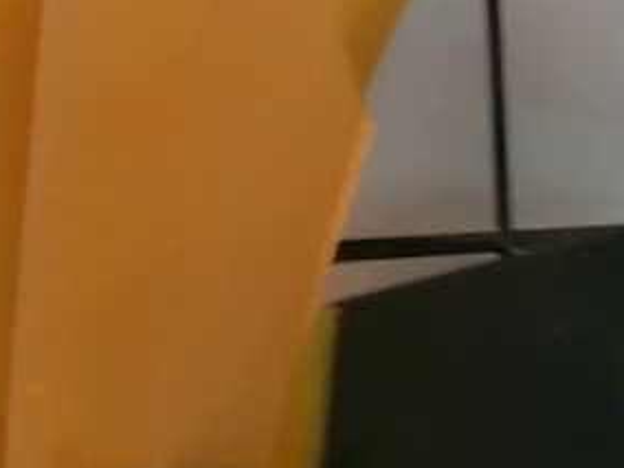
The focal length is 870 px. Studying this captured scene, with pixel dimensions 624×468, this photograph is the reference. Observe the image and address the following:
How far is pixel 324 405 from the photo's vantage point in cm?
11.2

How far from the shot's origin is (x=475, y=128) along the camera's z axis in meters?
0.167

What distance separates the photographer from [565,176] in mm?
179

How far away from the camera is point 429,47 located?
161 mm

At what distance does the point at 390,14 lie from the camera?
0.515 feet

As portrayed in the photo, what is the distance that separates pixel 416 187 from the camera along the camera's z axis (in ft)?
0.524

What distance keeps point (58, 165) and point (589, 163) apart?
0.111 metres

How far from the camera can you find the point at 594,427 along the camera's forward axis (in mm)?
94

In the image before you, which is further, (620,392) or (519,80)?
(519,80)

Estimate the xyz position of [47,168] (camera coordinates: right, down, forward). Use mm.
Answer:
(-37, -9, 118)

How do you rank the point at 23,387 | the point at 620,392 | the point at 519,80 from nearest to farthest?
the point at 620,392
the point at 23,387
the point at 519,80

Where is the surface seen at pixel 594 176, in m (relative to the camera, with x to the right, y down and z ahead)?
(0.056, -0.012, 0.183)

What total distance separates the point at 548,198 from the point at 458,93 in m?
0.029

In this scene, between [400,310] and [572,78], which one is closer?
[400,310]

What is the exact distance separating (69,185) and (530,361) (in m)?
0.062

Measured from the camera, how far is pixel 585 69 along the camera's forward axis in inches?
7.17

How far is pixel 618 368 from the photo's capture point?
0.306 feet

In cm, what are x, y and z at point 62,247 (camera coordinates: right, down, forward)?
(-3.4, 0.2, 11.6)

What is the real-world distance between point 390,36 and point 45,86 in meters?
0.065

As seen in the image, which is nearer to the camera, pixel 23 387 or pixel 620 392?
pixel 620 392

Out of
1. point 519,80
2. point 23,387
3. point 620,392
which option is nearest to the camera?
point 620,392
